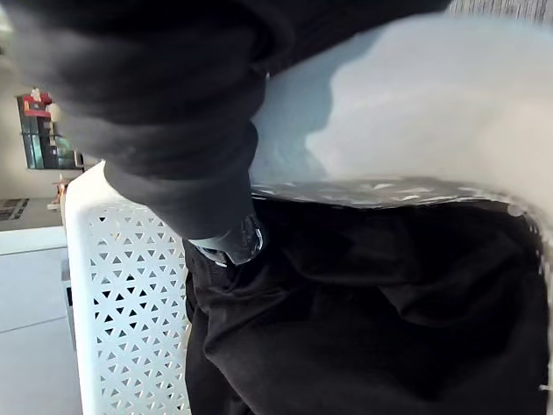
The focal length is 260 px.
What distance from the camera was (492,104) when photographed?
6.7 cm

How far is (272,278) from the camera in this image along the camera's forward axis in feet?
0.383

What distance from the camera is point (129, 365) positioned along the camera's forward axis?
18.0cm

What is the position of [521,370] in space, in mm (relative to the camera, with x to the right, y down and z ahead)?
(84, 56, 87)

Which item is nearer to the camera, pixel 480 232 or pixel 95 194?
pixel 480 232

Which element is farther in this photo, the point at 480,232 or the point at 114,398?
the point at 114,398

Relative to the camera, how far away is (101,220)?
172 mm

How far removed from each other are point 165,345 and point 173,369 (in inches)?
0.86

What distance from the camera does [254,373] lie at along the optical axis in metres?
0.108

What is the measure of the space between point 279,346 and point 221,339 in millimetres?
28

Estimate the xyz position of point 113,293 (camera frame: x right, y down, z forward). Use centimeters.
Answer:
(-11.2, 5.9, 17.6)

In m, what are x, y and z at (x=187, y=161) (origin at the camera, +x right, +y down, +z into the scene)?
(-0.022, -0.011, 0.065)

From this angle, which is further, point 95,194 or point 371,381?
point 95,194

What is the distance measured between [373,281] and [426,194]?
41 mm

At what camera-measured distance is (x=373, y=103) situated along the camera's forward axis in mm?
70

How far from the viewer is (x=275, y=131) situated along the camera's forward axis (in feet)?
0.264

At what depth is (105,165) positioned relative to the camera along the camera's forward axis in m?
0.074

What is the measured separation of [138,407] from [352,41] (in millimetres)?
248

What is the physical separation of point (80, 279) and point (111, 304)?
0.027m

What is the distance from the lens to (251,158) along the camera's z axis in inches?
3.11

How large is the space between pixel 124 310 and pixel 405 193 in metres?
0.192

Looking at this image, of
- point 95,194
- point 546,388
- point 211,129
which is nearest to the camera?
point 211,129

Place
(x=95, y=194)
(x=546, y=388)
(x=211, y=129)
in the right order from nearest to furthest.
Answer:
(x=211, y=129) < (x=546, y=388) < (x=95, y=194)
